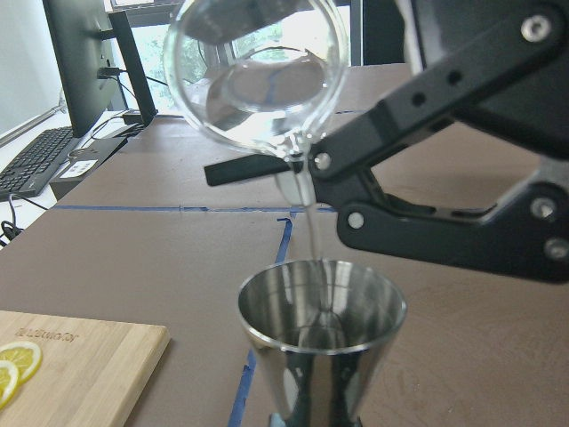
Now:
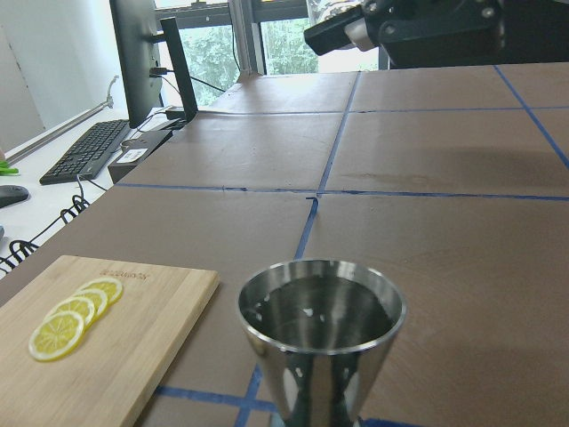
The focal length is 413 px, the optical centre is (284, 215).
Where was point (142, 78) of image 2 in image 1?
[88, 80]
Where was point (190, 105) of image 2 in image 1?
[147, 108]
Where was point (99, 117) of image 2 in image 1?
[48, 124]
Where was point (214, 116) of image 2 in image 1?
[173, 121]
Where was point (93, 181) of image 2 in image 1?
[33, 199]
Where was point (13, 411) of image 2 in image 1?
out of view
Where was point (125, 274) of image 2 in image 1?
[48, 334]
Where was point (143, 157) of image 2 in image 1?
[91, 169]
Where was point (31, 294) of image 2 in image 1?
out of view
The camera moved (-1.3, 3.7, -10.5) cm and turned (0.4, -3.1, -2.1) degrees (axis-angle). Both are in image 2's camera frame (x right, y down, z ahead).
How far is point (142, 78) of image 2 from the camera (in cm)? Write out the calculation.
Match in image 1: (88, 80)
Lens distortion: small
Without the rotation = (88, 80) rotated by (-0.4, 3.1, 2.1) degrees = (120, 80)
Parallax in x = 120 - 142 = -22 px
Pixels from centre = 120 - 284 = -164 px
Depth = (focal length × move right - pixels from centre × move ahead) / parallax = (413 × (-1.3) - (-164) × (-10.5)) / (-22) = (-536.9 - 1722) / (-22) = -2258.9 / (-22) = 102.7 cm
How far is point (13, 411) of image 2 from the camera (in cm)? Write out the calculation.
Match in image 1: out of view, so can't triangulate
Estimated depth ≈ 36.6 cm
